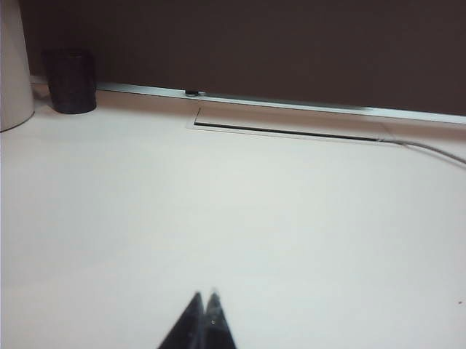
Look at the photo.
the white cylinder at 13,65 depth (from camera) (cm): 50
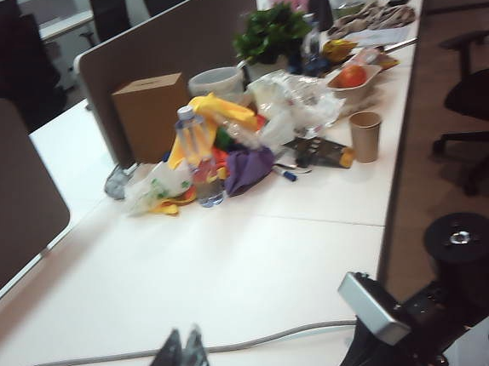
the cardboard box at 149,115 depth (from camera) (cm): 99
